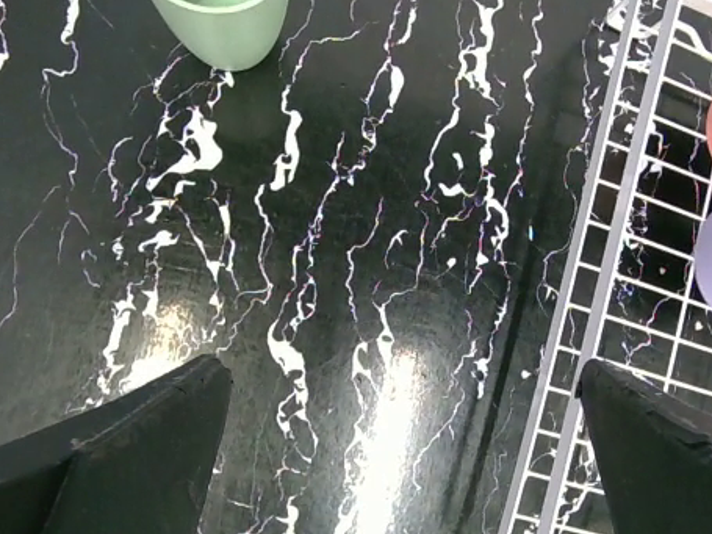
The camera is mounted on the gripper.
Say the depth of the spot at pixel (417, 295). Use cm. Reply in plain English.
The depth of the spot at pixel (417, 295) is 39.6 cm.
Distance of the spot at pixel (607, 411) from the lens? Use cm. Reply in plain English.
The spot at pixel (607, 411) lies at roughly 12.7 cm from the camera.
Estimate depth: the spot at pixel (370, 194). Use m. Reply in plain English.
Seen from the camera, the spot at pixel (370, 194) lies at a depth of 0.398 m.
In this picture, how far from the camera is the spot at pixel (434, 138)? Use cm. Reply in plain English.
From the viewpoint of this photo, the spot at pixel (434, 138) is 40.5 cm away.
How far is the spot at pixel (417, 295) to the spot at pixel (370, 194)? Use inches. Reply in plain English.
Taking depth into account, the spot at pixel (417, 295) and the spot at pixel (370, 194) are 2.8 in apart.
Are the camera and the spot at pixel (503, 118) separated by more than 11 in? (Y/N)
Y
